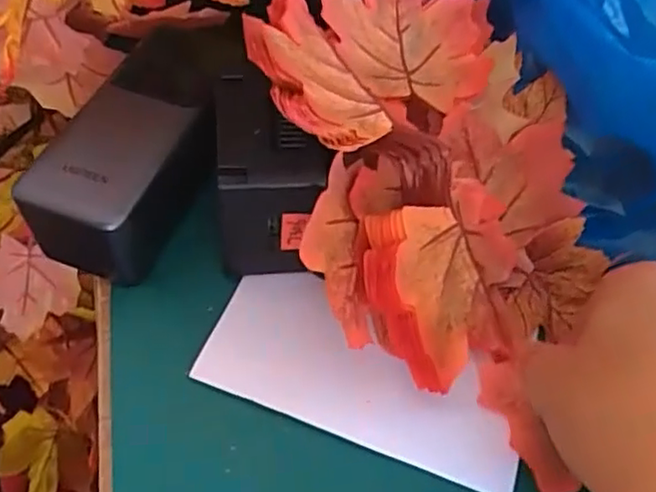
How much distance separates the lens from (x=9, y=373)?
67.2 cm

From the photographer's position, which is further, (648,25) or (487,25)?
(487,25)

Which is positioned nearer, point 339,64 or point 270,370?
point 339,64

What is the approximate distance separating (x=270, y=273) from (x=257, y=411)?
0.066 metres

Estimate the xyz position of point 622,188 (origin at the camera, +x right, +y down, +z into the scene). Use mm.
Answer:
(152, -30, 323)

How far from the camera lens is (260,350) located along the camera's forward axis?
32.1cm

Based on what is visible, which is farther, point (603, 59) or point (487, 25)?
point (487, 25)

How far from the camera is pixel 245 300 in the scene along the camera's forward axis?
0.312 m

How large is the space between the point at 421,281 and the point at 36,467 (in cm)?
46.1

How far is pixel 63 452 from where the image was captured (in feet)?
1.884

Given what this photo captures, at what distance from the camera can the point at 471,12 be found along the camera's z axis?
0.338 m

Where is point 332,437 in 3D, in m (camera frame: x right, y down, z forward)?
(0.002, 0.079, 0.271)

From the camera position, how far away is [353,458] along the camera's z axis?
269mm

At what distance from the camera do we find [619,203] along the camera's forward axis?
1.076 ft

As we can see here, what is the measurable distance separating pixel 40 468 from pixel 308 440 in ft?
1.333

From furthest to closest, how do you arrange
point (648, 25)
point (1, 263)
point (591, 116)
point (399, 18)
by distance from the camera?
point (1, 263) > point (399, 18) > point (591, 116) > point (648, 25)

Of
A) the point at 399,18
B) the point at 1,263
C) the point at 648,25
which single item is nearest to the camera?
the point at 648,25

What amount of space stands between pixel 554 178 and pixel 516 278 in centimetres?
5.4

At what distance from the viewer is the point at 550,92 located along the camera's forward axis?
0.308 m

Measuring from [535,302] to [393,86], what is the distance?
0.128 meters

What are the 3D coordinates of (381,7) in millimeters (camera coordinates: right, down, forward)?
(28, -124, 323)

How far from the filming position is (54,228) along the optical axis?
0.912 ft

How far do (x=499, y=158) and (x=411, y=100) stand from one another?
0.053 m
